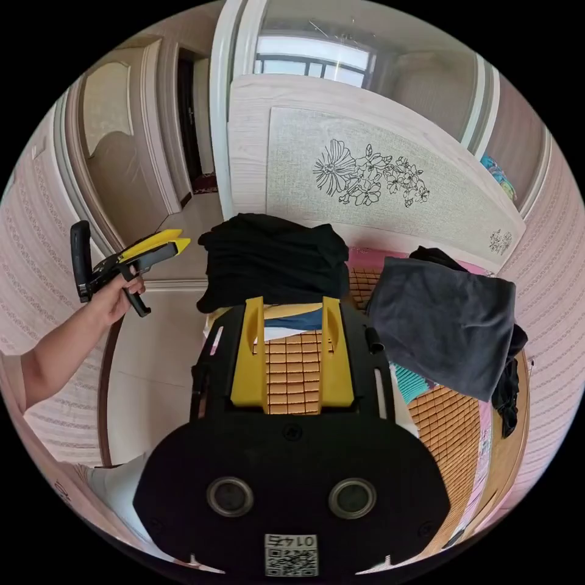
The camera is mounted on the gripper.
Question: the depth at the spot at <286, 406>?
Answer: 325 mm

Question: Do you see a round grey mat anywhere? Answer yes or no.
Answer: No

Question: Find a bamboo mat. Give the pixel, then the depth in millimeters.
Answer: <292, 365>, 372 mm

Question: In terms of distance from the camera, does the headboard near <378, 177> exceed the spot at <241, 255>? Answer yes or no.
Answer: Yes

